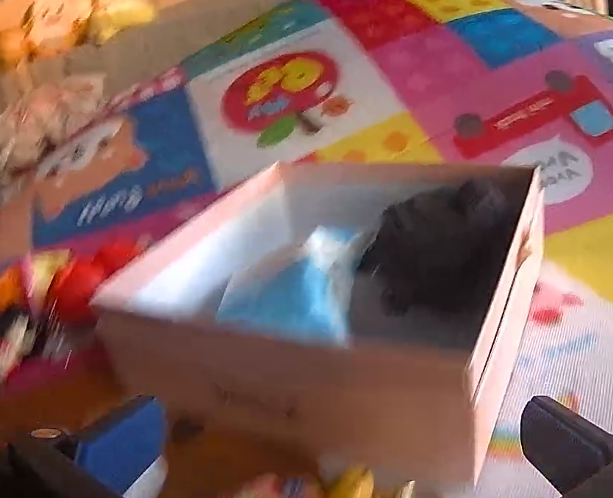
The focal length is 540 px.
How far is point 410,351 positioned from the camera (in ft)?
0.61

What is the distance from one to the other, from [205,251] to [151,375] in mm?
99

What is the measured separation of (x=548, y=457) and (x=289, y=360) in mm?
124

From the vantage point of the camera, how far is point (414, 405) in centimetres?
19.2

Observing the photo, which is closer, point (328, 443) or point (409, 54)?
point (328, 443)

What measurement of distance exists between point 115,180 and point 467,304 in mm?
394

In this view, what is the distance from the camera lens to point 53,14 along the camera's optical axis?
1.51 m

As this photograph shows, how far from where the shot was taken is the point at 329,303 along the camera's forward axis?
0.27 meters

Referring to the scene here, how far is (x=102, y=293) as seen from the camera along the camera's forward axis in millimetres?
272

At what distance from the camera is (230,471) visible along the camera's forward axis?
0.24 metres

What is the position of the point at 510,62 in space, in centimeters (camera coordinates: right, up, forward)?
(20.1, 18.8, 49.8)

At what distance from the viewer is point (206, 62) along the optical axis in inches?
25.30

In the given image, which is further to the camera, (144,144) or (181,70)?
(181,70)

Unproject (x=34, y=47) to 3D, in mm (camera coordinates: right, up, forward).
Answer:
(-892, 658, 1544)

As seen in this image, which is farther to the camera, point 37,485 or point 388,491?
point 388,491

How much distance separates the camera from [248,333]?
0.709 feet

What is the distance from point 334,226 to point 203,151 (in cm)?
21.2

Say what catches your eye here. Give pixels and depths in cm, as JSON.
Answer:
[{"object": "blue packet", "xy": [293, 287], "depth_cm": 27.7}, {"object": "open pale-pink cardboard box", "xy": [334, 398], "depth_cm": 21.0}]
